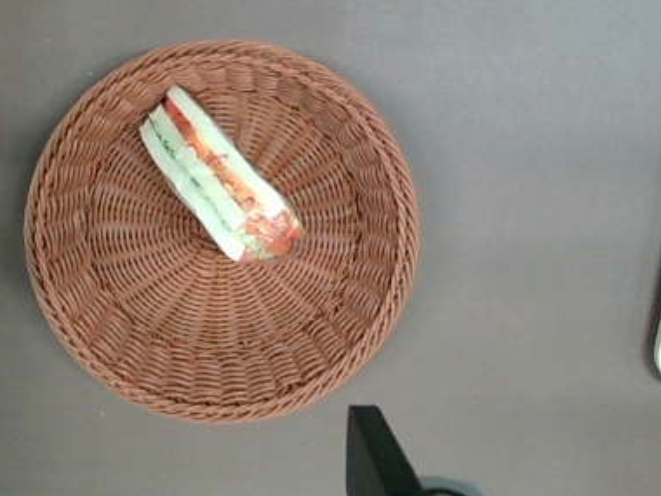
Query: Width of the basket located at (89, 296) please.
Result: 28.0 cm
Query: How far is the basket located at (89, 296) from where the picture was taken?
Result: 50.4 cm
